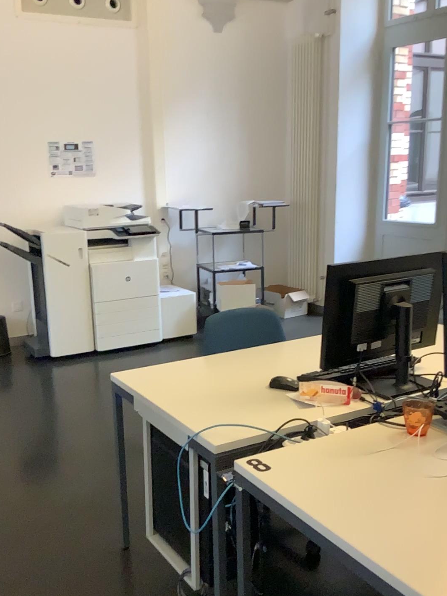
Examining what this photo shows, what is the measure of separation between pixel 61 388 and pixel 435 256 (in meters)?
3.19

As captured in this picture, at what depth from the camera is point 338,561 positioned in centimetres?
242

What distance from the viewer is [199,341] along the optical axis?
292 cm

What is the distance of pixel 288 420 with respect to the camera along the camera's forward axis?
2.05 meters

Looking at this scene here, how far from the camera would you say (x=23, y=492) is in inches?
122

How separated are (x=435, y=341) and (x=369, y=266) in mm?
324

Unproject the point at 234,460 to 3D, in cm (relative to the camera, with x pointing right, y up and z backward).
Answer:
(3, -45, -182)

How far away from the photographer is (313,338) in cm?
302

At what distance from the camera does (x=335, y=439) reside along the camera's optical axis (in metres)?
1.92

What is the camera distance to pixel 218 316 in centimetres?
300

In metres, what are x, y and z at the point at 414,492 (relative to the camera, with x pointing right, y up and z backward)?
(0.45, -0.46, -1.58)

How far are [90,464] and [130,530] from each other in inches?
32.1

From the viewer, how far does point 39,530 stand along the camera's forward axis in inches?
109

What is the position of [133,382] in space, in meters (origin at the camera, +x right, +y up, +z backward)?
(-0.32, -0.30, -2.40)

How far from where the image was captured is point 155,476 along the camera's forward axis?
236 centimetres
